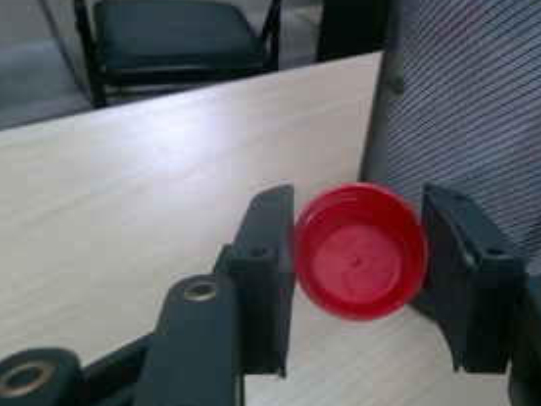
the red bottle cap at (357, 250) vs point (300, 336) farther: point (300, 336)
closest between point (118, 110) and point (283, 55): point (118, 110)
closest to lens, point (126, 283) or point (230, 124): point (126, 283)
dist the red bottle cap at (357, 250) to point (300, 336): 16 cm
farther from viewpoint point (326, 34) vs point (183, 59): point (326, 34)
distance from point (230, 124) to point (126, 283): 18 cm
